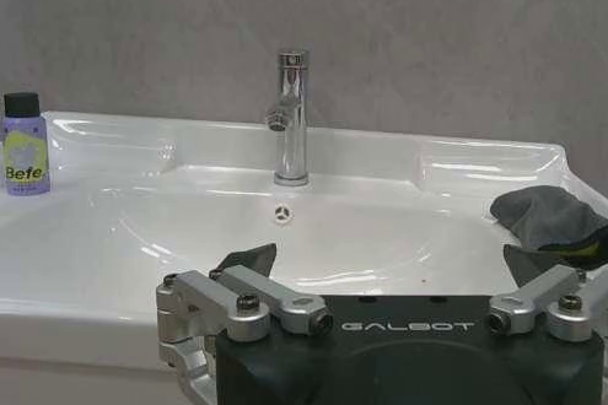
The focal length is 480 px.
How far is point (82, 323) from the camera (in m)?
0.310
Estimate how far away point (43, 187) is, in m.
0.591
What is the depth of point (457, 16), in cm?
71.0
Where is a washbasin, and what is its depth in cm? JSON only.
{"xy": [54, 287], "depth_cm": 50.2}
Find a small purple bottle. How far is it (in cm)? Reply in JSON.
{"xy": [25, 160], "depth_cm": 56.9}
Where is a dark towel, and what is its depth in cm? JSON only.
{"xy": [555, 217], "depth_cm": 49.6}
